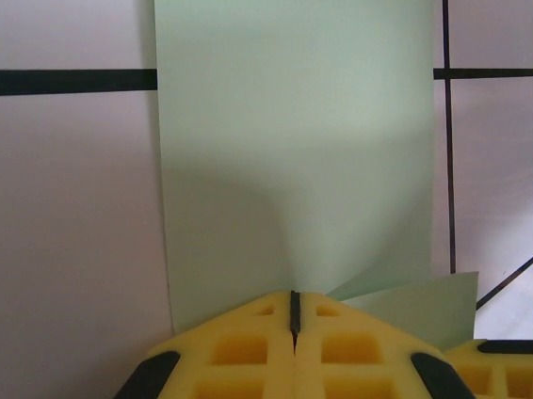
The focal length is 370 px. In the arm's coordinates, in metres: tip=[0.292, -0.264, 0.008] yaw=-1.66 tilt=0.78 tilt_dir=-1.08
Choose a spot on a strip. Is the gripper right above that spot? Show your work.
Strip: pixel (7, 83)
Where the gripper would land: (287, 307)
Offset right in the image ≈ -0.056 m
Offset up in the image ≈ 0.051 m
Image right, in the arm's axes = (cos(yaw), sin(yaw)) = (cos(-1.66), sin(-1.66)) = (-0.089, -0.996)
Image up, in the arm's axes = (-sin(yaw), cos(yaw)) = (0.996, -0.089)
Move = offset right × image right + offset up × image up = -0.056 × (-0.089, -0.996) + 0.051 × (0.996, -0.089) = (0.056, 0.051) m
Target = tip + move = (0.292, -0.264) + (0.056, 0.051) = (0.348, -0.213) m
Distance to move = √(0.056² + 0.051²) = 0.076 m
Lined up (within 0.02 m)? 0.076 ≥ 0.02, so no
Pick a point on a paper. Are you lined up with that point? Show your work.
Paper: pixel (294, 51)
Where the gripper would land: (287, 307)
Offset right in the image ≈ 0.002 m
Offset up in the image ≈ 0.064 m
Image right, in the arm's axes = (cos(yaw), sin(yaw)) = (cos(-1.66), sin(-1.66)) = (-0.089, -0.996)
Image up, in the arm's axes = (-sin(yaw), cos(yaw)) = (0.996, -0.089)
Move = offset right × image right + offset up × image up = 0.002 × (-0.089, -0.996) + 0.064 × (0.996, -0.089) = (0.064, -0.008) m
Target = tip + move = (0.292, -0.264) + (0.064, -0.008) = (0.356, -0.272) m
Distance to move = √(0.064² + (-0.008)²) = 0.064 m
Lined up (within 0.02 m)? 0.064 ≥ 0.02, so no
